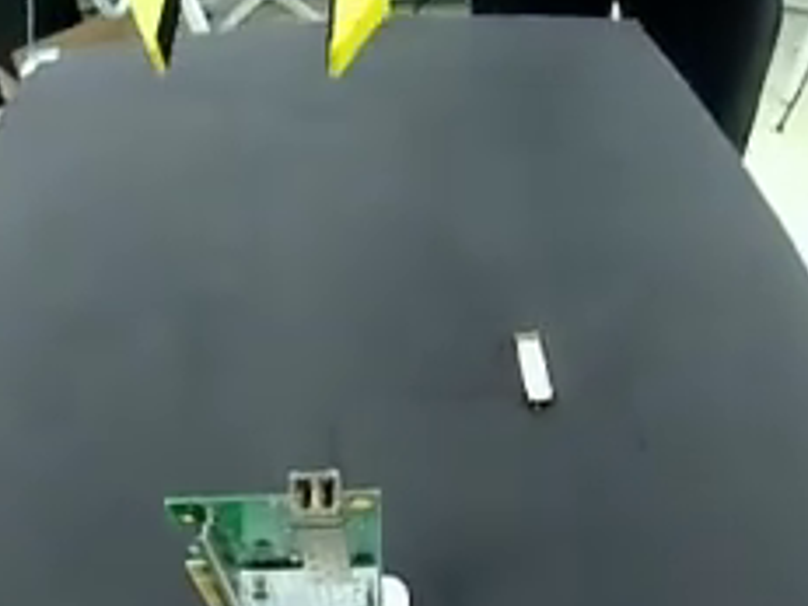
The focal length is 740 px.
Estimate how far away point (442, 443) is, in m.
0.397
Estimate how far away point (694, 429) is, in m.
0.389
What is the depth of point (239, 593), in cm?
26.2
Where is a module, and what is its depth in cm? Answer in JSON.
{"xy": [288, 562], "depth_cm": 24.1}
